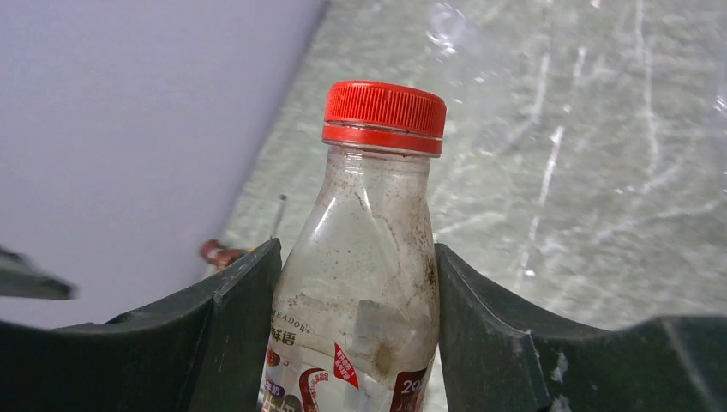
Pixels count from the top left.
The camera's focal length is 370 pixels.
please estimate depth for the surface at <323, 47>
73.0 centimeters
What is the distance between the camera and the surface at <603, 64>?
43.4 centimeters
What distance is the surface at <669, 91> from the camera at?
38.8 centimeters
the depth at the surface at <291, 97>?
72.1 centimeters
What's the distance to the surface at <219, 123> from the camera position?
65.5 centimeters
